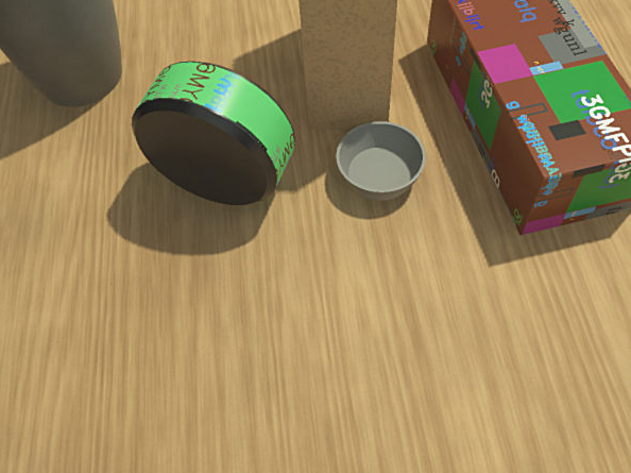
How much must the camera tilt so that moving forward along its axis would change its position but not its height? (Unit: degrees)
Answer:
59
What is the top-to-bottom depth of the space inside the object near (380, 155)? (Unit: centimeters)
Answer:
1.6
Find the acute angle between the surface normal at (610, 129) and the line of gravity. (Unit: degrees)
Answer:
0
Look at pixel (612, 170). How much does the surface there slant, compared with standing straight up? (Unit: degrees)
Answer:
0
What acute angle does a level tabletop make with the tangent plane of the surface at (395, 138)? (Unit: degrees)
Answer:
70
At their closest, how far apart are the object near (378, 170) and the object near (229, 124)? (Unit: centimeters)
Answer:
2.7
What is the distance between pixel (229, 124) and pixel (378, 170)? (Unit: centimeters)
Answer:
10.9
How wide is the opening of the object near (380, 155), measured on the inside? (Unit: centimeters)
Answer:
4.7
